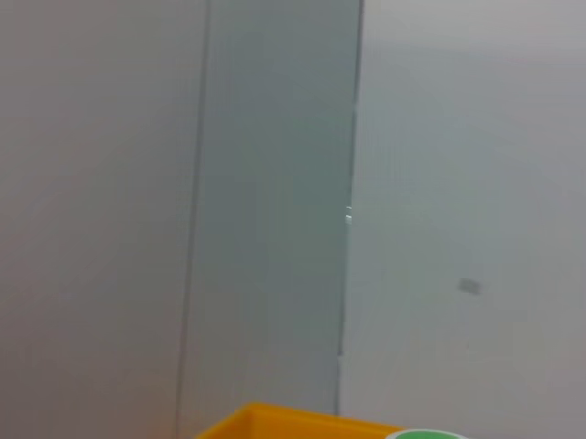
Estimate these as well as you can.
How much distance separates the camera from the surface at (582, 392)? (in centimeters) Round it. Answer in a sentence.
Seen from the camera, the surface at (582, 392) lies at a depth of 83 centimeters.
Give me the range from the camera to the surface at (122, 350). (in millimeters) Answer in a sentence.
The surface at (122, 350) appears at a camera distance of 517 millimeters.
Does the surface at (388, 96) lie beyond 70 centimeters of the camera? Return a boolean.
true
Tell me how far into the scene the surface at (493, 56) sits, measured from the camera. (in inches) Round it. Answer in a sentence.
Looking through the camera, the surface at (493, 56) is about 36 inches away.
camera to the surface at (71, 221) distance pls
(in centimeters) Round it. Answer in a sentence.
The surface at (71, 221) is at a depth of 46 centimeters.
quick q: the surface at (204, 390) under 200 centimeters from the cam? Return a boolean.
true
